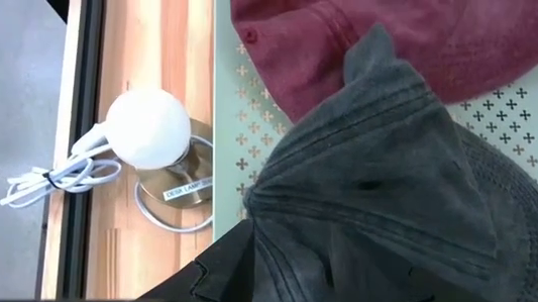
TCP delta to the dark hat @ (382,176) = 4.1 cm right, 1.0 cm up and 3.8 cm forward
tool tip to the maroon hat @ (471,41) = 18.6 cm
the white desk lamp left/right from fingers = 8.5 cm left
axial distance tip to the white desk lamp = 12.5 cm
